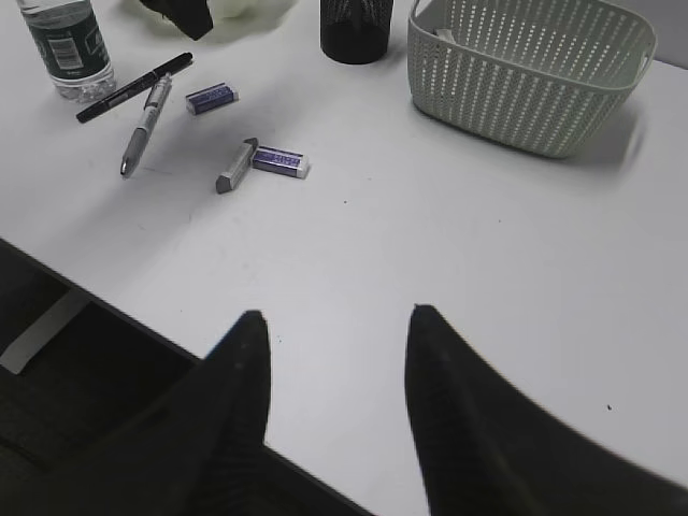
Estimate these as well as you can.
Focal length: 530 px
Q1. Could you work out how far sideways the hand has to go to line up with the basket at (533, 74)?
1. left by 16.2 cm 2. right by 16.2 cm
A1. 2.

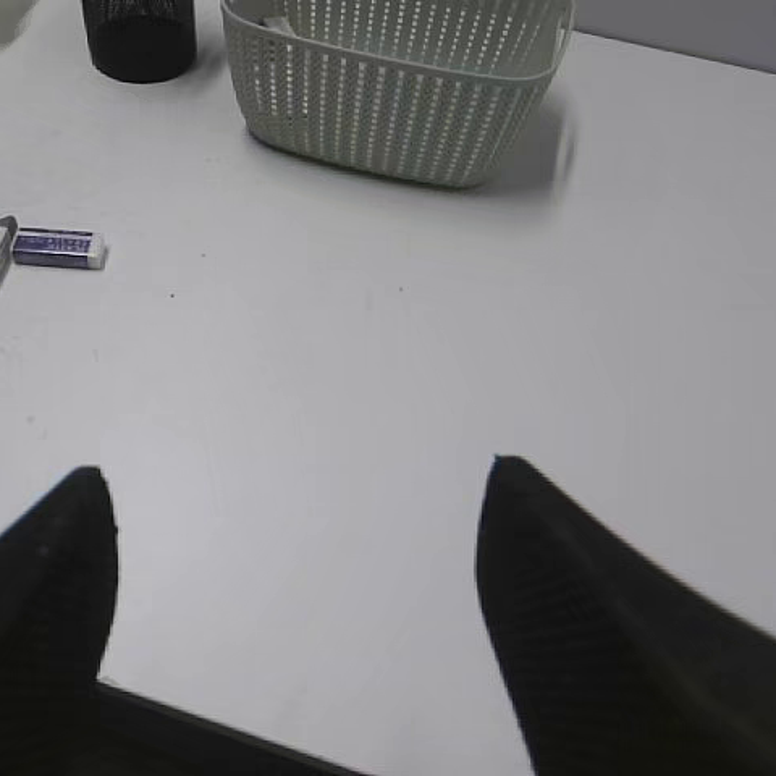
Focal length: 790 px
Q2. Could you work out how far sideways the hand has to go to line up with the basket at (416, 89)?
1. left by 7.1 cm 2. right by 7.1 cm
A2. 2.

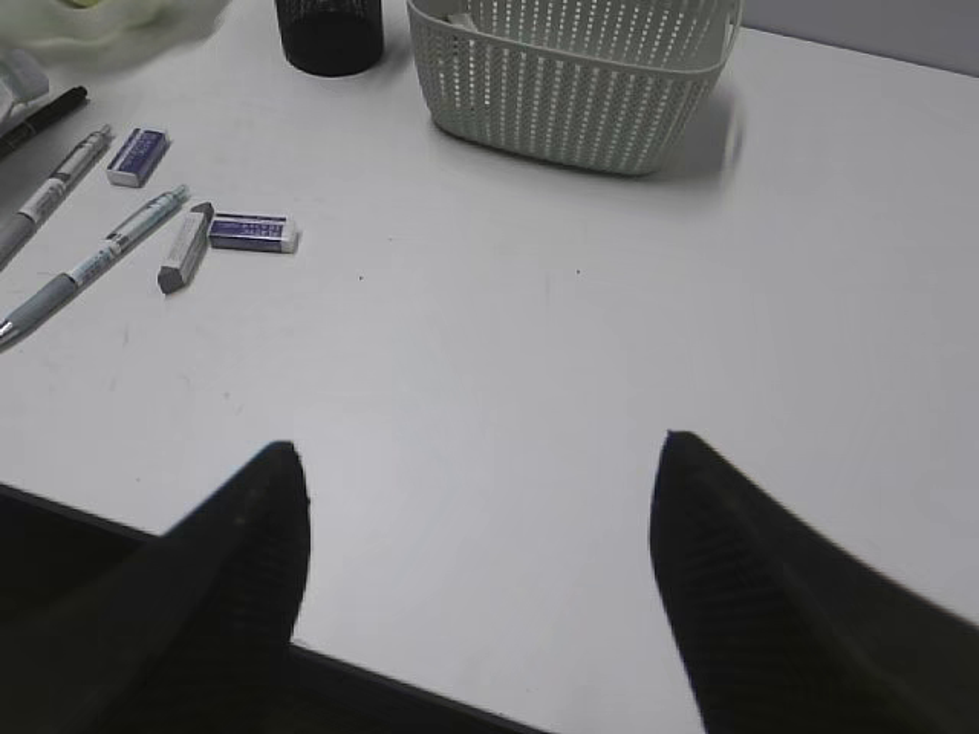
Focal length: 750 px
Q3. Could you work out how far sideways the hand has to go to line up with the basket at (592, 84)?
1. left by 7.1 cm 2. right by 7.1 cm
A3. 2.

